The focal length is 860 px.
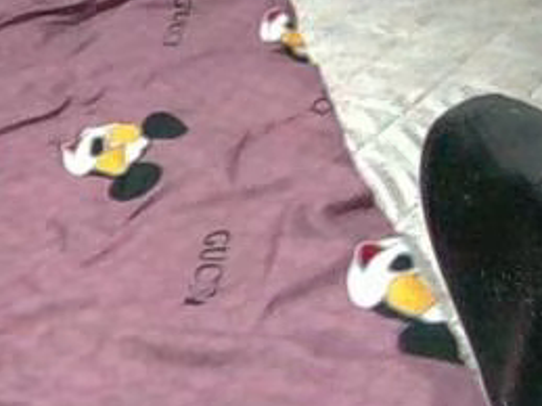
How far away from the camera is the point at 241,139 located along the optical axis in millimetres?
862

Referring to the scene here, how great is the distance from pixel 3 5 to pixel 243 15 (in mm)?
332

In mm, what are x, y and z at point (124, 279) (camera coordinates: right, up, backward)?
(-120, -61, -696)

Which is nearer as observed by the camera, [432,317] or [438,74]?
[432,317]

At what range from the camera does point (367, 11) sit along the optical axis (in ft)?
3.803

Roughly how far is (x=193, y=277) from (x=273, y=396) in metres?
0.144

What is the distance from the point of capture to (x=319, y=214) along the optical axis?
74.6cm

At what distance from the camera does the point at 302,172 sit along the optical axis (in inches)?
31.43

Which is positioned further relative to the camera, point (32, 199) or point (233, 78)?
point (233, 78)

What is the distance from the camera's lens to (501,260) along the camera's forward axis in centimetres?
8.8

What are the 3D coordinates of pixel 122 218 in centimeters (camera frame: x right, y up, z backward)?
(-13.5, -1.4, -77.0)

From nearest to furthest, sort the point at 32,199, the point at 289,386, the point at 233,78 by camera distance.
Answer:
the point at 289,386 < the point at 32,199 < the point at 233,78

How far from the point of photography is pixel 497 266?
0.090 meters

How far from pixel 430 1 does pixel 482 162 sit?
114.5cm

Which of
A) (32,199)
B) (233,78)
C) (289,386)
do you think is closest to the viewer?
(289,386)

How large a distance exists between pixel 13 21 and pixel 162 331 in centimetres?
61.3

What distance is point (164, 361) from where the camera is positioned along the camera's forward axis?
2.027 ft

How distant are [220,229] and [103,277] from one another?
110 millimetres

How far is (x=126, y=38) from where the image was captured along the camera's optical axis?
1.056 metres

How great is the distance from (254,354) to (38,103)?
0.457 meters

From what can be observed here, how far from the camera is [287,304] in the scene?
66.1cm

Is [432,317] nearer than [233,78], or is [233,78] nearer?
[432,317]

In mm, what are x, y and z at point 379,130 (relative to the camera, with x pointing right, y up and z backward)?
(109, 76, -898)
